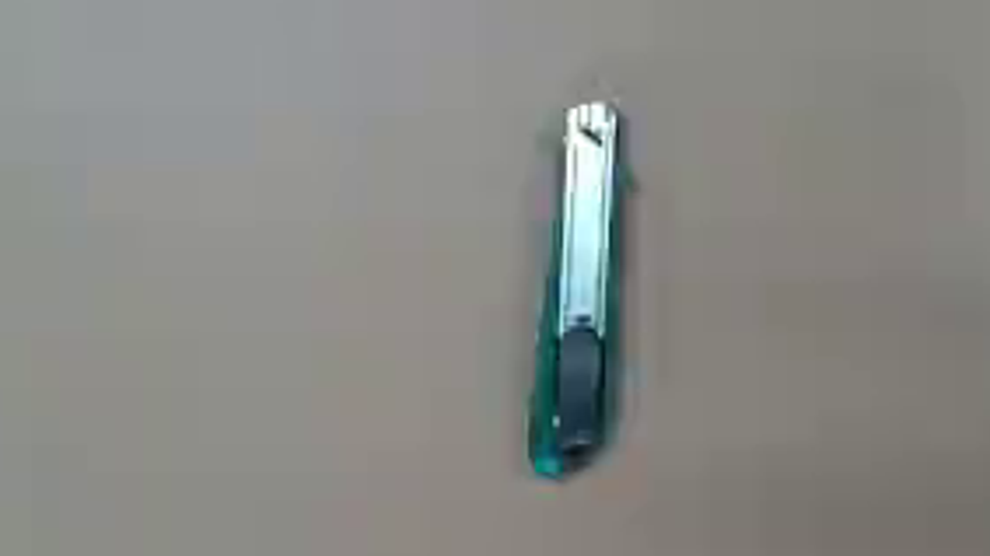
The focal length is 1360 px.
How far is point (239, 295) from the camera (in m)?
0.63
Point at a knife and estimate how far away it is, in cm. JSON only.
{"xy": [571, 288], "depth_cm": 61.9}
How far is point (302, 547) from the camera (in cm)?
65.2
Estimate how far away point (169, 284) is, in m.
0.63
